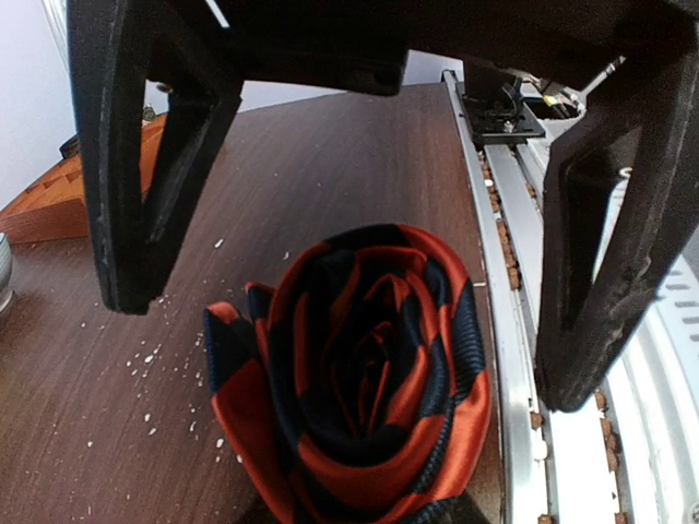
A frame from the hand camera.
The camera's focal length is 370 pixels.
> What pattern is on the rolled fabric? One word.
Striped
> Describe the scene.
Two black gripper fingers are open above a rolled-up piece of shiny orange-red and dark navy fabric on a brown tabletop. Silvery metal tracks run along the right side, with small brown bits in their grooves. An orange-brown wooden object sits at the left, near a pale wall.
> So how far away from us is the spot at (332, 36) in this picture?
Maybe 0.084 meters.
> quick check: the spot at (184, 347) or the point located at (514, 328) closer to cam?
The point located at (514, 328), I think.
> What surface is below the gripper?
It is a dark brown wood-grain tabletop with small pale crumbs or flecks scattered on it.
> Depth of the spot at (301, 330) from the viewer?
Estimated at 0.079 meters.
